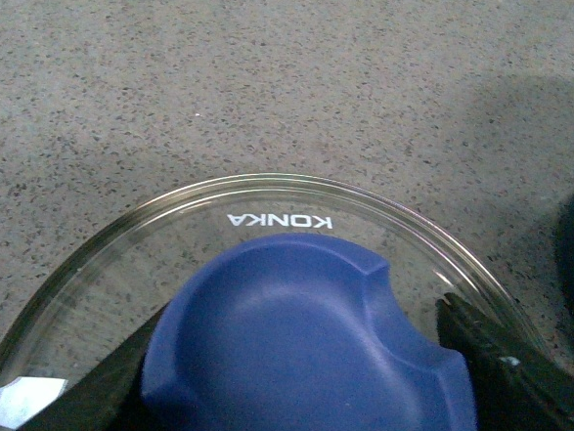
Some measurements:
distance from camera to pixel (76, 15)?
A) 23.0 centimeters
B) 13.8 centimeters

A

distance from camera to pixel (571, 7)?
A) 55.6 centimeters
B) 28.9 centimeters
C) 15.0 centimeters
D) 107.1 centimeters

B

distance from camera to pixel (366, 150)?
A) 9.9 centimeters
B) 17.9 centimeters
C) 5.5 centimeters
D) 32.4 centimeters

B

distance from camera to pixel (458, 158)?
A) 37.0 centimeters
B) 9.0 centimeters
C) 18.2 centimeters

C

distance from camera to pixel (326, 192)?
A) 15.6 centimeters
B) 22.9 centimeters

A

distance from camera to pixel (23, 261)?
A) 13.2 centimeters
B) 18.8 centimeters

A

